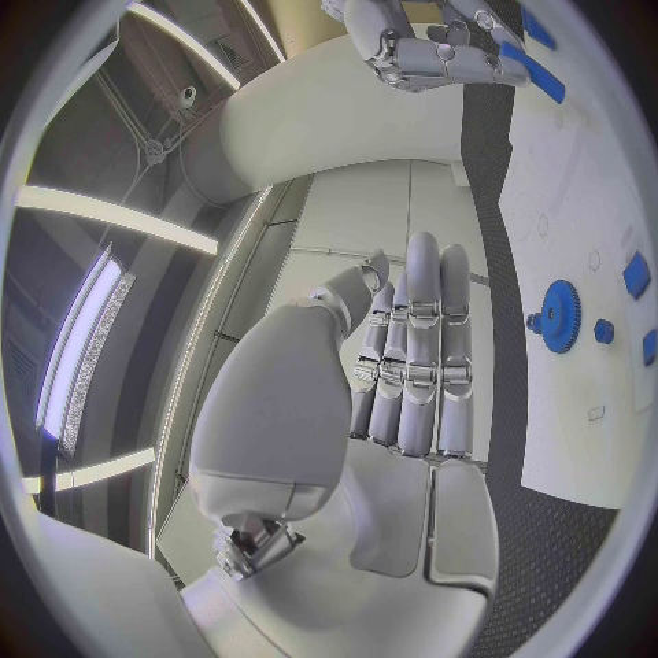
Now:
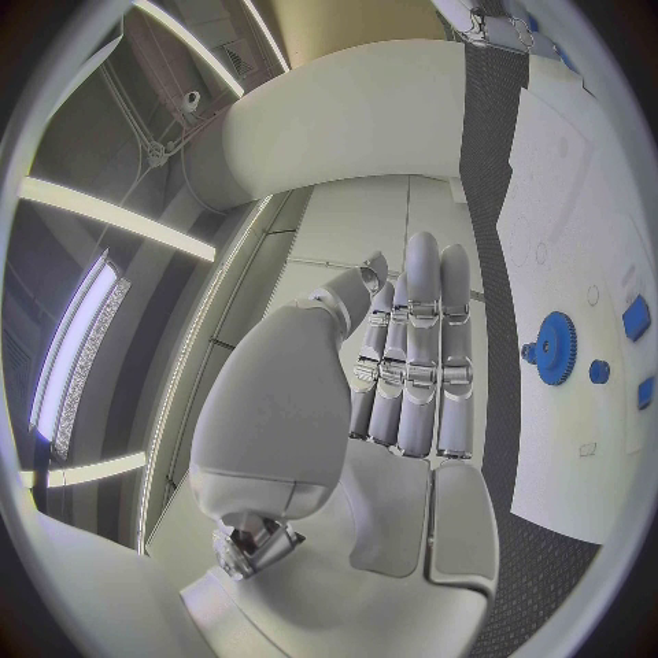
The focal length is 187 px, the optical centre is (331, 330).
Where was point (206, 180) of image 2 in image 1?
[205, 175]
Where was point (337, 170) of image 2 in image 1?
[338, 158]
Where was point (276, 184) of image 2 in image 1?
[275, 175]
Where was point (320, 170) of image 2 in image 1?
[320, 158]
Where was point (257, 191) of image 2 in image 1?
[256, 183]
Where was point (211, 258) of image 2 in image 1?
[214, 251]
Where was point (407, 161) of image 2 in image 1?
[408, 145]
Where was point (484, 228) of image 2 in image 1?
[486, 206]
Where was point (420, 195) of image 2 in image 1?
[421, 180]
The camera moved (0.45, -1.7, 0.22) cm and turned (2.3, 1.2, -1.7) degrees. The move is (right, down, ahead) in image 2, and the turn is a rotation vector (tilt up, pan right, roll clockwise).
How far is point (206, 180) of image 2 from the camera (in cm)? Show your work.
Match in image 1: (205, 175)
Lens distortion: too large to triangulate
Depth ≈ 116.2 cm
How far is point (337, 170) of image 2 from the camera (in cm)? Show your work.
Match in image 1: (338, 158)
Lens distortion: too large to triangulate
Depth ≈ 112.1 cm
